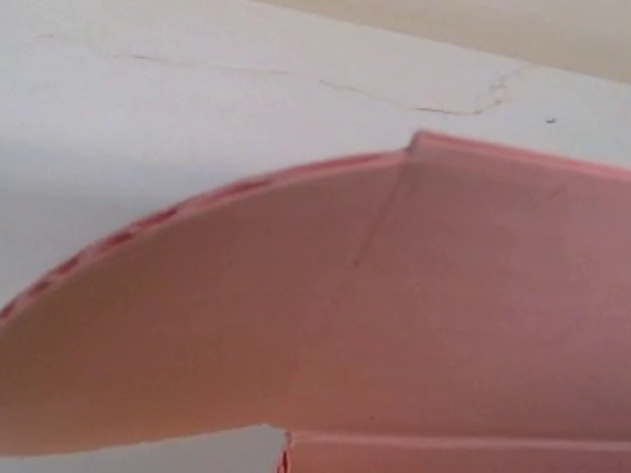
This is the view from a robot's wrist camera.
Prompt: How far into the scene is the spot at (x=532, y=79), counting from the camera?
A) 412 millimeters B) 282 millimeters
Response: A) 412 millimeters

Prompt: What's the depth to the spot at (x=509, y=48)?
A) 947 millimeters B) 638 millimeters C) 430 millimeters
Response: C) 430 millimeters

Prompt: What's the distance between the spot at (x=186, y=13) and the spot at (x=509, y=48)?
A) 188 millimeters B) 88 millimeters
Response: A) 188 millimeters

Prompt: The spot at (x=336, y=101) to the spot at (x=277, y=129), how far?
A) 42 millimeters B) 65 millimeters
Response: A) 42 millimeters

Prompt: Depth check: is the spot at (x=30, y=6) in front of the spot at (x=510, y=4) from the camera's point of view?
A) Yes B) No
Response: A) Yes

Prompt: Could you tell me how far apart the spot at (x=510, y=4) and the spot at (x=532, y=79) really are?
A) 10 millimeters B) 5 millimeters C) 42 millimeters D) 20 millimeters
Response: C) 42 millimeters

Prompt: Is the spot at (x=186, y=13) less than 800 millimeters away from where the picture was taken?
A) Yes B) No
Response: A) Yes

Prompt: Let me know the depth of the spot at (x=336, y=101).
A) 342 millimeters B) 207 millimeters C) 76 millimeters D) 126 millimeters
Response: A) 342 millimeters

